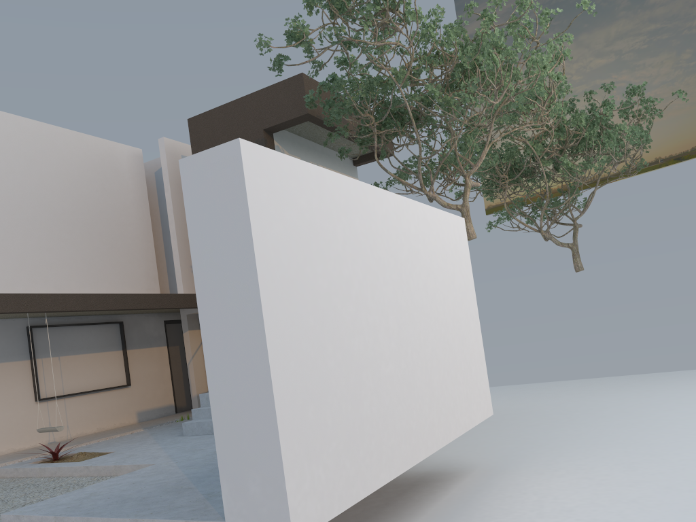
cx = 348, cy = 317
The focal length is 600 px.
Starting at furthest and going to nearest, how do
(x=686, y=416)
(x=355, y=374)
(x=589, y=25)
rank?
(x=589, y=25), (x=686, y=416), (x=355, y=374)

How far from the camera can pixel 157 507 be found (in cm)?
427

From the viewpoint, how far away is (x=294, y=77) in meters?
10.6

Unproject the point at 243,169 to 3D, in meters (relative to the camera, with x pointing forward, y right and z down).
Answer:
(3.49, -0.61, -0.86)

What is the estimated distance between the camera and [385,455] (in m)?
4.54

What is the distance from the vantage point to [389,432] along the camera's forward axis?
15.3 ft

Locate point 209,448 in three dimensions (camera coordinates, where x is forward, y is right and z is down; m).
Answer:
(6.73, -1.56, 1.47)

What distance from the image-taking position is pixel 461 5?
21622mm

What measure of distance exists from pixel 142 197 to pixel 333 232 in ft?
32.2

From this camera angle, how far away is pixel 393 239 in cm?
524

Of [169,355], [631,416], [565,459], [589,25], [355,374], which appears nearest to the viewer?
[355,374]

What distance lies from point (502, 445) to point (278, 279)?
5.73m

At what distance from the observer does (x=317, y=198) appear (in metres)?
4.19

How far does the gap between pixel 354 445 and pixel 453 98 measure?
19.5ft

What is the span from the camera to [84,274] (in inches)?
448

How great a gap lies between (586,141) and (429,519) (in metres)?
10.9

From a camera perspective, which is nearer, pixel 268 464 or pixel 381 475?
pixel 268 464

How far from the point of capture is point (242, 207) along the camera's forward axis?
350 centimetres

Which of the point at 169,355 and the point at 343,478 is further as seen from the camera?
the point at 169,355

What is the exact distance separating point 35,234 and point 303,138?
17.5ft

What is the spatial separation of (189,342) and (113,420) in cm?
210

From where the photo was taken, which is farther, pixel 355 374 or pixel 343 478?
pixel 355 374

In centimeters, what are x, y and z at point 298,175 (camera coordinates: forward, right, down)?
(401, -33, -95)
